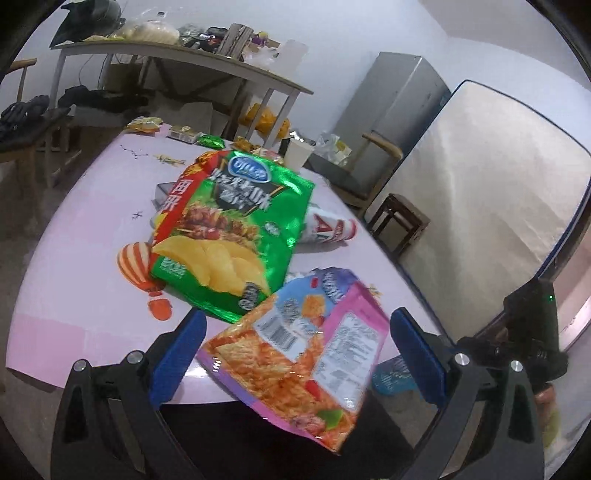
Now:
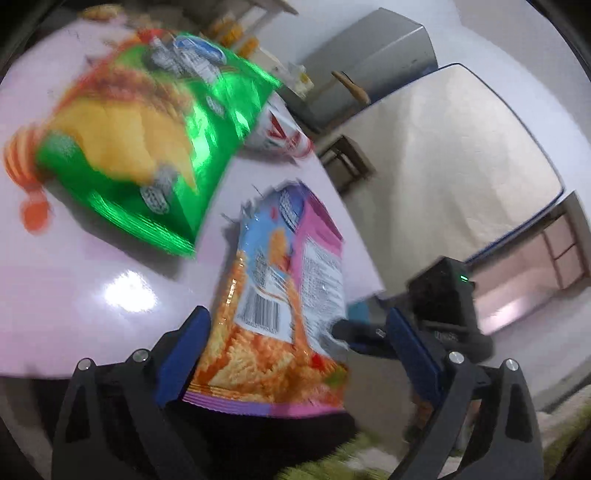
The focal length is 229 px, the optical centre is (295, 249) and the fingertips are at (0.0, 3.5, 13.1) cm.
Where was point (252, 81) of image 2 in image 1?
[294, 193]
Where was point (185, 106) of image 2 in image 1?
[253, 238]
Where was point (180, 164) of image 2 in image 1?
[258, 282]
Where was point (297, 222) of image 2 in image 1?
[339, 298]
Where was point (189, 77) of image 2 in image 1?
[250, 209]
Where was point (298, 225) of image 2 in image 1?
[340, 299]
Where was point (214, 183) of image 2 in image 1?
[280, 285]
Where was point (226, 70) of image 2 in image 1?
[273, 191]
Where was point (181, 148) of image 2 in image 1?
[256, 270]
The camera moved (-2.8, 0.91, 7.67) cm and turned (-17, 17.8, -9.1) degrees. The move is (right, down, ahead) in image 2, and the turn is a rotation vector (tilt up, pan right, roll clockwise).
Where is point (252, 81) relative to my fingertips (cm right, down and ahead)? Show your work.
Same point in image 1: (294, 193)
Lens distortion: too large to triangulate
Estimated depth ~ 17.4 cm
Right of the camera ~ -4.2 cm
Down from the camera ~ -16.3 cm
From the fingertips = (right, down, depth) - fingertips = (-4.2, -16.3, 17.4) - (0.0, 3.5, 13.1) = (-4.2, -19.8, 4.3) cm
Would the fingertips close on that exact spot? no
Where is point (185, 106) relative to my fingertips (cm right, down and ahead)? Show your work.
Same point in image 1: (253, 238)
Lens distortion: too large to triangulate
Estimated depth ~ 12.2 cm
Right of the camera ~ -7.7 cm
Down from the camera ~ -10.0 cm
From the fingertips = (right, down, depth) - fingertips = (-7.7, -10.0, 12.2) - (0.0, 3.5, 13.1) = (-7.7, -13.5, -0.9) cm
Would the fingertips close on that exact spot? no
